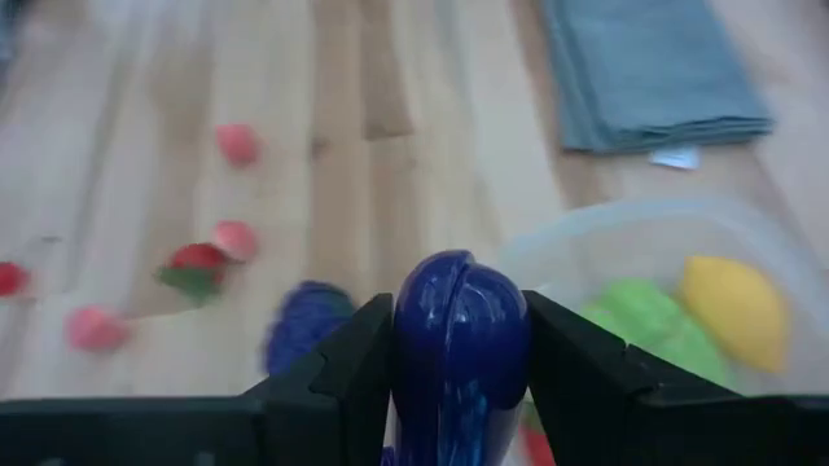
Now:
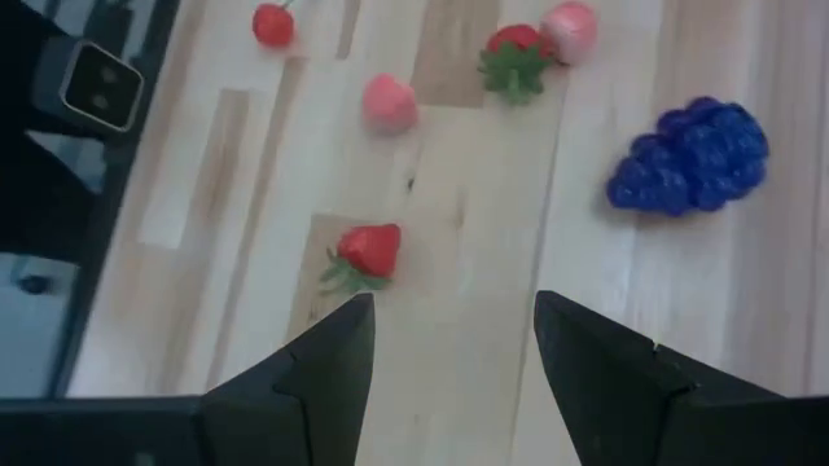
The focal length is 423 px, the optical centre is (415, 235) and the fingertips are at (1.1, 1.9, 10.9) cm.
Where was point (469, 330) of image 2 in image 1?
out of view
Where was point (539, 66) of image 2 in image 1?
[213, 273]
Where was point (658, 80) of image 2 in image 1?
[308, 259]
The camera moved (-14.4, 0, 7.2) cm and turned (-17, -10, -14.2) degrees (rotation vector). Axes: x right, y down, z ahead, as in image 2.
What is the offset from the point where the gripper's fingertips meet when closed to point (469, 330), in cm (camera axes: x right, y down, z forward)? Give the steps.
Match in image 1: out of view, so can't triangulate
Depth by eye: about 22.3 cm
Right of the camera = (x - centre x) * depth / focal length = (469 - 415) * 22.3 / 423 = 2.8 cm
Down from the camera = (y - centre y) * depth / focal length = (330 - 235) * 22.3 / 423 = 5.0 cm
Offset = (right, down, depth) - fingertips = (2.8, 5.0, 22.3) - (1.1, 1.9, 10.9) = (1.7, 3.1, 11.4) cm
Would the fingertips close on that exact spot? no
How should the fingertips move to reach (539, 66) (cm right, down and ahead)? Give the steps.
Match in image 1: (213, 273)
Lens distortion: small
Corrected for the turn = (213, 273) rotated by (17, 10, 14.2) degrees = (305, 108)
Parallax in x = 305 - 539 = -234 px
Pixels from centre = 305 - 415 = -110 px
Depth = (focal length * move right - pixels from centre * move ahead) / parallax = (423 * (-14.4) - (-110) * 7.2) / (-234) = (-6091.2 - (-792)) / (-234) = -5299.2 / (-234) = 22.6 cm
Right of the camera = (x - centre x) * depth / focal length = (539 - 415) * 22.6 / 423 = 6.6 cm
Down from the camera = (y - centre y) * depth / focal length = (66 - 235) * 22.6 / 423 = -9.0 cm
Offset = (right, down, depth) - fingertips = (6.6, -9.0, 22.6) - (1.1, 1.9, 10.9) = (5.5, -10.9, 11.7) cm
Would the fingertips close on that exact spot? no
